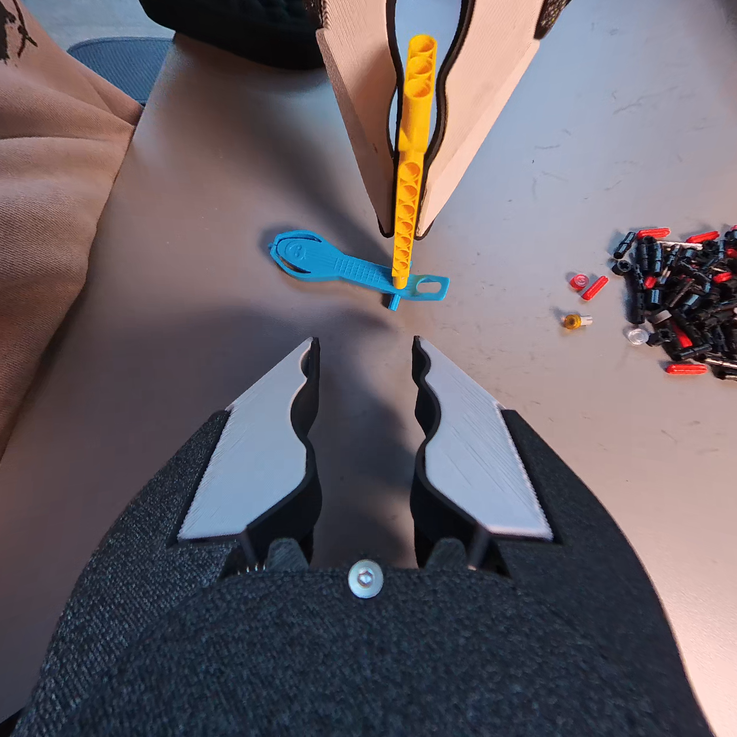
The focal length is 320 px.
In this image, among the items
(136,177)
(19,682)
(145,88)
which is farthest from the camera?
(145,88)

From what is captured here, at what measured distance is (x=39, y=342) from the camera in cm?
15.8

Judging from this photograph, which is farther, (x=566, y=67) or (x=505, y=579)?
(x=566, y=67)

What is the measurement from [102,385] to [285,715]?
0.184 meters

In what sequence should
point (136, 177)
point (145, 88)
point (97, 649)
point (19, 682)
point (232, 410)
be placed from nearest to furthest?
point (97, 649) → point (232, 410) → point (19, 682) → point (136, 177) → point (145, 88)

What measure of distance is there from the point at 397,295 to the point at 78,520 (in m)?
0.186

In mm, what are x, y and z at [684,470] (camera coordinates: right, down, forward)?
(145, 47, 145)

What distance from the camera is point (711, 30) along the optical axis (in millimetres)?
227

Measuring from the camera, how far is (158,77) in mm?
232

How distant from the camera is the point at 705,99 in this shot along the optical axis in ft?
0.686

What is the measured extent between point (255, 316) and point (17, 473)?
13.5 centimetres

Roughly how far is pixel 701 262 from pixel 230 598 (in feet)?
0.824

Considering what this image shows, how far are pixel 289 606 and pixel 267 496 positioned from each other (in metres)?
0.024

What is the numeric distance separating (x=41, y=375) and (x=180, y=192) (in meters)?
0.131

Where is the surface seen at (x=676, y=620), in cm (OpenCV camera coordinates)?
(12.6, 10.3, 12.8)

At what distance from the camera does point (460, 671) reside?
0.136 feet

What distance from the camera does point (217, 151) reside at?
0.688ft

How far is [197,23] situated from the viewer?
23.1 centimetres

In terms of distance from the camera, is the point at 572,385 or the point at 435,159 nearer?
the point at 435,159

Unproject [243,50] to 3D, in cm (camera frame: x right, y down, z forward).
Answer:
(-8.8, -22.6, 23.0)

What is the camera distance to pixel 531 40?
0.297ft

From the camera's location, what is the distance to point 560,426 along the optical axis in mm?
153

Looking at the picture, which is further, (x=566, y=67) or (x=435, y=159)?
(x=566, y=67)
